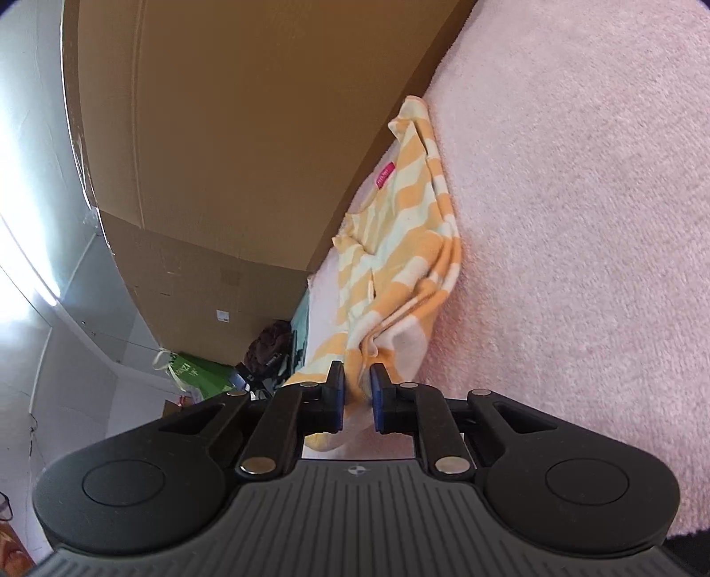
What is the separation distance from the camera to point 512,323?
6.20 inches

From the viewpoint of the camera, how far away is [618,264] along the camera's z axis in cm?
10.3

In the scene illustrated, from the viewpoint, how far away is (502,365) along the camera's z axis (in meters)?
0.156

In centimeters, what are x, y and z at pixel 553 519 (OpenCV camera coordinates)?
(3.0, 3.6, 3.6)

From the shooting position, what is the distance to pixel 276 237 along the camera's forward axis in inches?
23.42

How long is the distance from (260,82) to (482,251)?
0.336 m

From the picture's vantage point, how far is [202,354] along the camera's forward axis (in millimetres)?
1318

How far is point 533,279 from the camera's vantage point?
5.86 inches

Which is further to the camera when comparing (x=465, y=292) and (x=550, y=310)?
(x=465, y=292)

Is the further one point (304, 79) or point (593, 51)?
point (304, 79)

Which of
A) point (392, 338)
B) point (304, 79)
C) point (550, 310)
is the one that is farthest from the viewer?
point (304, 79)

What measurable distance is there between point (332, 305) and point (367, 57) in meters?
0.360

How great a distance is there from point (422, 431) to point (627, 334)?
89mm

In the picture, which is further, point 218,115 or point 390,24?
point 218,115

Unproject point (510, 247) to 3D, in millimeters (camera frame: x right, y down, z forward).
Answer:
(84, -23, 171)

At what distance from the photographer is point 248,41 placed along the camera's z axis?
0.291m

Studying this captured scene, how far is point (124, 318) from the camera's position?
164.7cm

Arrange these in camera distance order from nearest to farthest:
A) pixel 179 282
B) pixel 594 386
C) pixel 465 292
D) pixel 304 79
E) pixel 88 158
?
1. pixel 594 386
2. pixel 465 292
3. pixel 304 79
4. pixel 88 158
5. pixel 179 282

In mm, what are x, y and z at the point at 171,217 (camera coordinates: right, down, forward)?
(-347, -133, 540)

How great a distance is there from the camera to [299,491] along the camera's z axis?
0.048 meters

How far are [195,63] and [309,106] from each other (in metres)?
0.164

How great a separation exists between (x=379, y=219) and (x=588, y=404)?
12.64 inches

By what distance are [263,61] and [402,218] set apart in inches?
10.23
